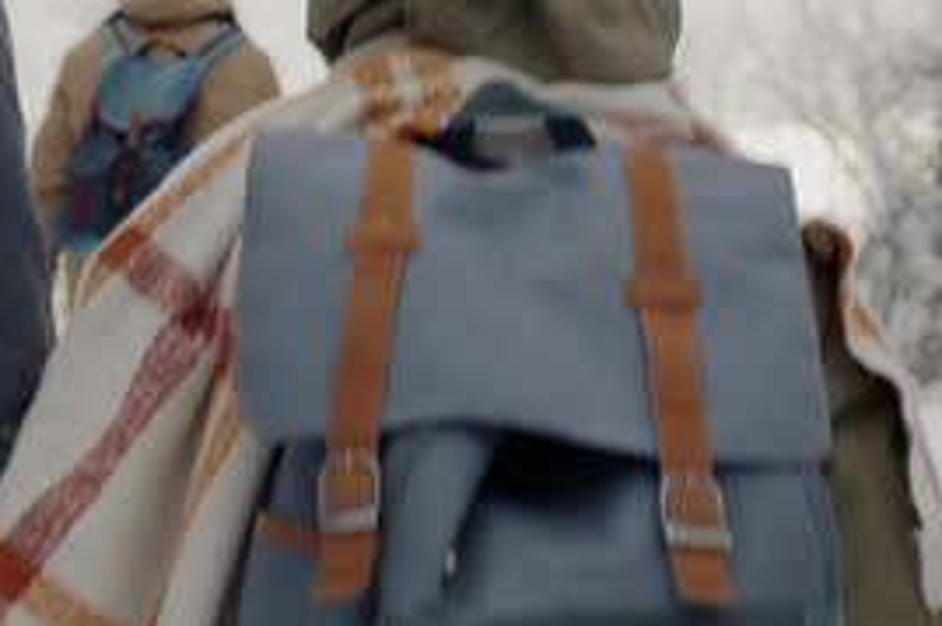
(1) Can you estimate how far the point at column 688, row 257 is from the blue backpack @ column 134, row 131? Reply in plain English.
Solution: Straight-line distance, the blue backpack @ column 134, row 131 to the point at column 688, row 257: 2417mm.
(2) Range to the blue backpack @ column 134, row 131? Reply in plain English.
Solution: Seen from the camera, the blue backpack @ column 134, row 131 lies at a depth of 3313mm.
(3) Along the camera's optical axis, how much farther is the distant person walking @ column 145, row 96 than the brown leather trim @ column 677, row 382? Reply in plain English.
Solution: Taking the brown leather trim @ column 677, row 382 as the reference, the distant person walking @ column 145, row 96 is farther away by 2342mm.
